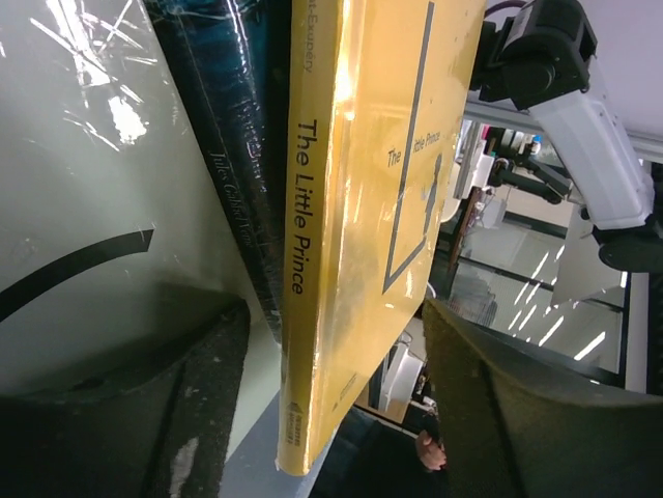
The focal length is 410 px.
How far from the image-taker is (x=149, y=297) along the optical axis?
10.6cm

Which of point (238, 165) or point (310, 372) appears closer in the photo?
point (238, 165)

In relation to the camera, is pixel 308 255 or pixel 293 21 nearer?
pixel 293 21

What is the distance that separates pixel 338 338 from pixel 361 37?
0.094 meters

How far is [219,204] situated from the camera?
0.380 feet

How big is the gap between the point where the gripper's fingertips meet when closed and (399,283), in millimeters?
55

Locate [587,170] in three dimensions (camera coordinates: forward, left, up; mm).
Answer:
(418, -260, 84)

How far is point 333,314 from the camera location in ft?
0.433

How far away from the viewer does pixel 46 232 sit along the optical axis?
76 millimetres

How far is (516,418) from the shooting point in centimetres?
6.7

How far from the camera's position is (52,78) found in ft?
0.219

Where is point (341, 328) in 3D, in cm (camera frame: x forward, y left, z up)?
(14.2, -0.1, -2.7)

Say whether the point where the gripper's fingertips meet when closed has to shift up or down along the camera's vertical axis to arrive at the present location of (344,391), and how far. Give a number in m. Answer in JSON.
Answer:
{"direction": "down", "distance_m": 0.039}

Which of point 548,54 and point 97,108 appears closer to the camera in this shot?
point 97,108

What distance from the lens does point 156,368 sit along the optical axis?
3.29 inches

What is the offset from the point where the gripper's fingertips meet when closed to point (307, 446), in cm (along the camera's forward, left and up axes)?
(0.1, 1.0, -5.4)

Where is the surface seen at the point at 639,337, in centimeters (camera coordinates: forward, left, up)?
(444.0, -334.5, -95.8)

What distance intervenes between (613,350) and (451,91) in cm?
543.9

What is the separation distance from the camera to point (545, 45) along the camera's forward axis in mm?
328

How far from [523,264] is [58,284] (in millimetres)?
4974

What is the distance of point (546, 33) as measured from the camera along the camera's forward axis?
32.2 centimetres

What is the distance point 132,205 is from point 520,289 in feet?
16.600

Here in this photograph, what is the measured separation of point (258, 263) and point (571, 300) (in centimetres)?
93.3

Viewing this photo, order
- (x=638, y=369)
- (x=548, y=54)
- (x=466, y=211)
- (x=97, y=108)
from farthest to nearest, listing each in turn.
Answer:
1. (x=638, y=369)
2. (x=466, y=211)
3. (x=548, y=54)
4. (x=97, y=108)

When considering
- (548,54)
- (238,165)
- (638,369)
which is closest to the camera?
(238,165)

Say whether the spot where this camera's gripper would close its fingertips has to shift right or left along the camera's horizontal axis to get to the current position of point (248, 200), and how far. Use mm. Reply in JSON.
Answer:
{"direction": "left", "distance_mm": 25}

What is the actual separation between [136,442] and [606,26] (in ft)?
2.500
